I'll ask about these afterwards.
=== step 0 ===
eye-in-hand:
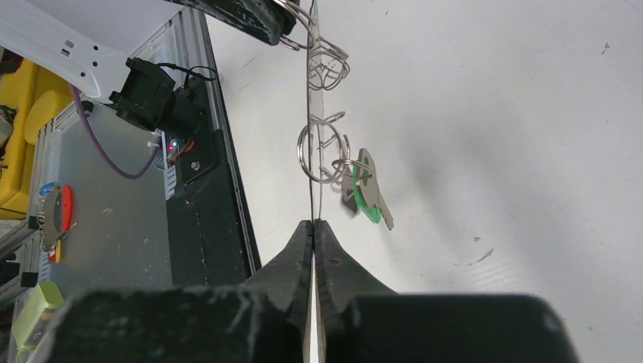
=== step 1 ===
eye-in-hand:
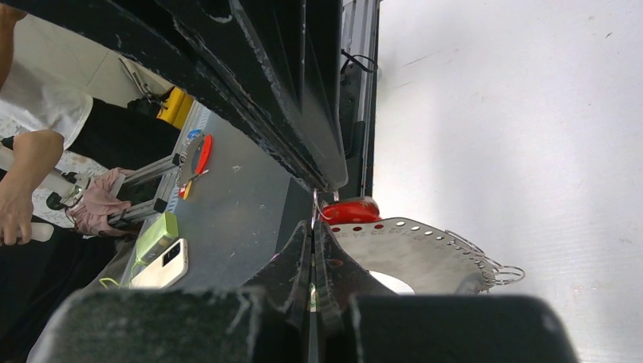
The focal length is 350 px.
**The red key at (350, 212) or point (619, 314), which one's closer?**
the red key at (350, 212)

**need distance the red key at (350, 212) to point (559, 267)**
around 23.9cm

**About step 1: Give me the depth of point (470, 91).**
around 43.2cm

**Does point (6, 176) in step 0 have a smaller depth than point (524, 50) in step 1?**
nope

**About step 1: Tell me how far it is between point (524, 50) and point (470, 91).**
around 7.5cm

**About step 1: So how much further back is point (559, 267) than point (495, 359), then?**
around 25.9cm

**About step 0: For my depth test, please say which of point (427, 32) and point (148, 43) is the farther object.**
point (148, 43)

